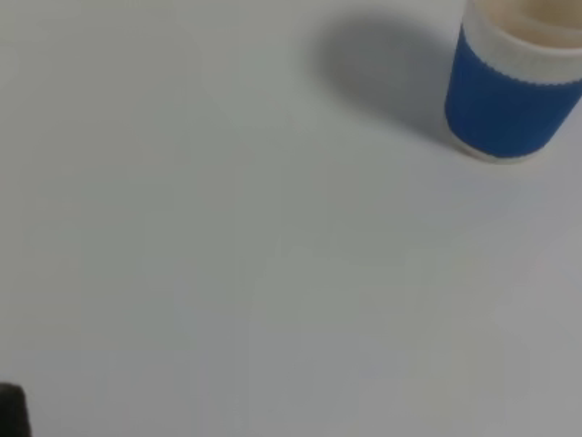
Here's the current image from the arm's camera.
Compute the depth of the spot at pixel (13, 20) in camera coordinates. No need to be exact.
47 centimeters
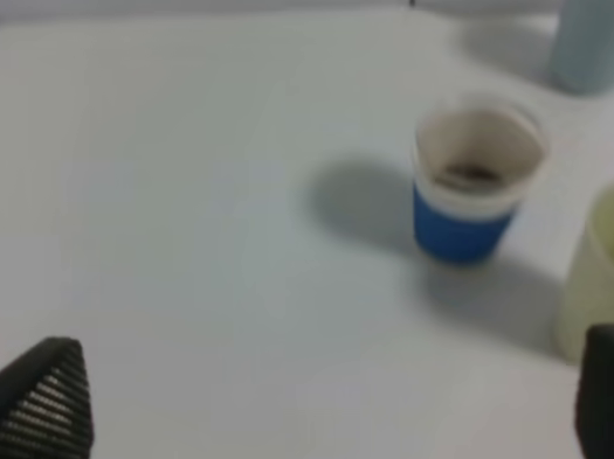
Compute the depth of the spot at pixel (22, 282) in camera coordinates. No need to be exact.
48 centimeters
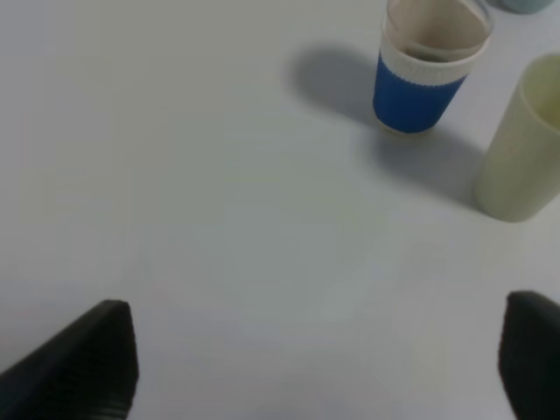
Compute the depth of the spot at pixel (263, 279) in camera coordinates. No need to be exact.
36 centimeters
